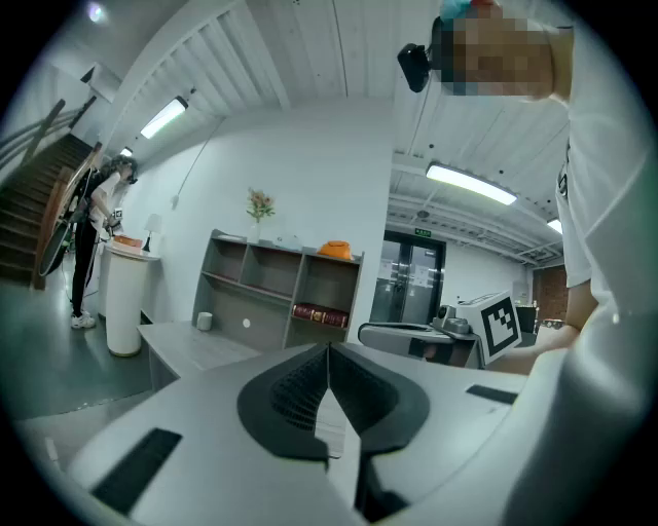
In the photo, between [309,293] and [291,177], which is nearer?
[309,293]

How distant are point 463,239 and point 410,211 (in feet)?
4.634

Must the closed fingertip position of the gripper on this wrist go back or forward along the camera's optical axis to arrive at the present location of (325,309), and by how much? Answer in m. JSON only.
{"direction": "forward", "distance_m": 0.557}

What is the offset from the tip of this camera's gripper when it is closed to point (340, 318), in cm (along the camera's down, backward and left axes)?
(17.0, -48.3, -4.4)

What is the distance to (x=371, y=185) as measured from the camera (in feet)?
2.761

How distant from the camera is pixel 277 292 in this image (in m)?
0.776

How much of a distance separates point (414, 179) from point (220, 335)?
2.722 metres

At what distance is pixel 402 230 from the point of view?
298.5 cm

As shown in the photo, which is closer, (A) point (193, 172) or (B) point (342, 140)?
(B) point (342, 140)

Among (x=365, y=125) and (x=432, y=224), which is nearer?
(x=365, y=125)

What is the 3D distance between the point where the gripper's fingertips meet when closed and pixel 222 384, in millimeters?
81

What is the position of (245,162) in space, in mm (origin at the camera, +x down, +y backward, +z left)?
(-834, -1071, 686)

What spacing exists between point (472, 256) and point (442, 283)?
107.5cm

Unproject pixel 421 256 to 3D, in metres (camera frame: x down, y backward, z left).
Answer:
(-0.128, -2.835, -1.868)

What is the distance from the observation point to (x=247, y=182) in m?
1.017

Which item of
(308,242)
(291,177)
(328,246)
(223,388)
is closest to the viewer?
(223,388)

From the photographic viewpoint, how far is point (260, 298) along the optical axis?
82.8cm

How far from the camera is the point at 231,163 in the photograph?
110.7cm

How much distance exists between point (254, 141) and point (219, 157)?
41.3cm

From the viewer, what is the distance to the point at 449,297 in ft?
8.737

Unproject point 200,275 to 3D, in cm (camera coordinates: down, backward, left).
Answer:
(7.9, -78.2, 76.3)

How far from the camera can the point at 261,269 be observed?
2.815ft

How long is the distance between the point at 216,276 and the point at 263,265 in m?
0.281

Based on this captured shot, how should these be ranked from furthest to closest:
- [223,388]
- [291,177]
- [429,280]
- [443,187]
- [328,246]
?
[429,280], [443,187], [291,177], [328,246], [223,388]

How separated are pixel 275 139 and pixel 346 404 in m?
1.575

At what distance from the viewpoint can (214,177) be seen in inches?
44.11

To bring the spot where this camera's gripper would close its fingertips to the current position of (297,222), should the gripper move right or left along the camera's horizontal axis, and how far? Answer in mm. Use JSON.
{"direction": "left", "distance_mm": 182}
